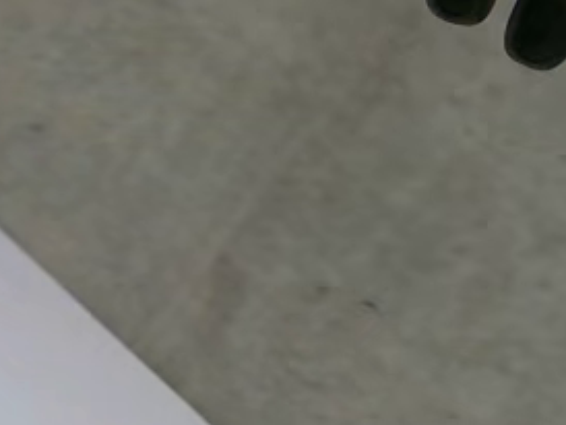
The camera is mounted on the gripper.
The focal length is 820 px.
Of the spot at (174, 137) and the spot at (554, 159), the one with the larger depth is the spot at (174, 137).
The estimated distance from the spot at (209, 135) to the spot at (531, 201) is 26 cm.
Measured from the camera, the spot at (531, 201) is 62 cm away.
The distance from the camera to the spot at (308, 364) is 66 cm.
A straight line from the spot at (174, 137) to the spot at (350, 184) would be 16 cm long.
